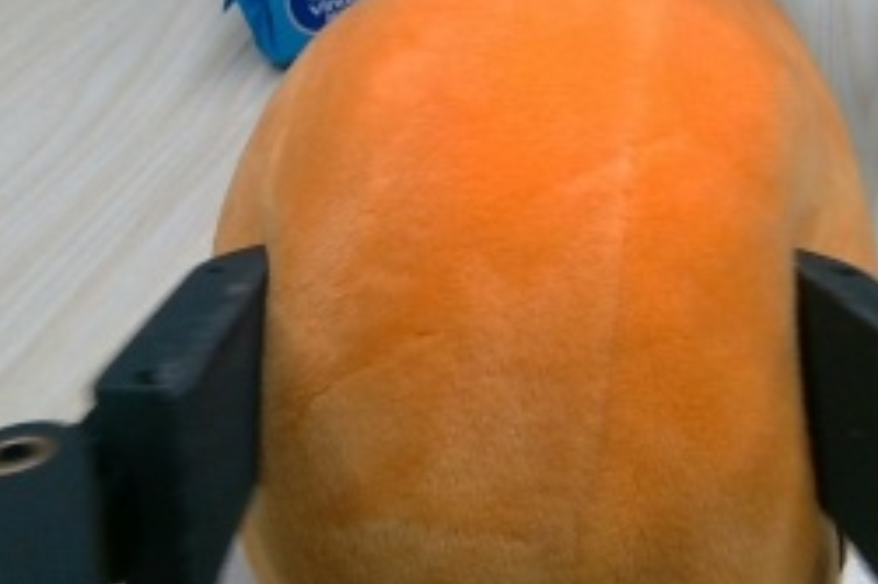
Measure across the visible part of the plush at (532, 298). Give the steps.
Real size ≈ 5.6 cm
Opposite edges: (271, 298), (792, 298)
Size in pixels = 792 - 271 = 521 px
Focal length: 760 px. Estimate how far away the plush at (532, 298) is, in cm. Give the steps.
Distance = focal length · real size / size in pixels = 760 · 5.6 / 521 = 8.2 cm
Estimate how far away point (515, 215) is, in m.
0.076
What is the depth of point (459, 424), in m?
0.073
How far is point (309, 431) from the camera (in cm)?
7.7
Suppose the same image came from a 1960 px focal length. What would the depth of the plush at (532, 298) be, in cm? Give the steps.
Distance = focal length · real size / size in pixels = 1960 · 5.6 / 521 = 21.1 cm
